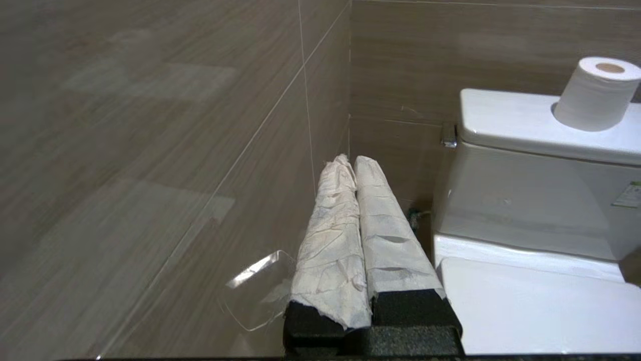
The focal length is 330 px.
How far back from the lens is pixel (447, 94)? I need it in millimeters. Answer in a sentence. -> Pixel (447, 94) is at a depth of 767 millimeters.
Estimate the distance between the camera and pixel (564, 284). I need it in millimeters. Answer in a sentence. -> By my estimate, pixel (564, 284) is 670 millimeters from the camera.
How far back from the lens is pixel (468, 301)? I need it in millimeters. Answer in a sentence. -> Pixel (468, 301) appears at a camera distance of 650 millimeters.
distance from camera to pixel (452, 47)? I need it in millimeters. Answer in a sentence. -> Pixel (452, 47) appears at a camera distance of 701 millimeters.
What is the direct line distance between pixel (452, 47) and pixel (468, 301)? I need it in millimeters. Answer in a sentence. -> Measured point to point, pixel (452, 47) and pixel (468, 301) are 533 millimeters apart.
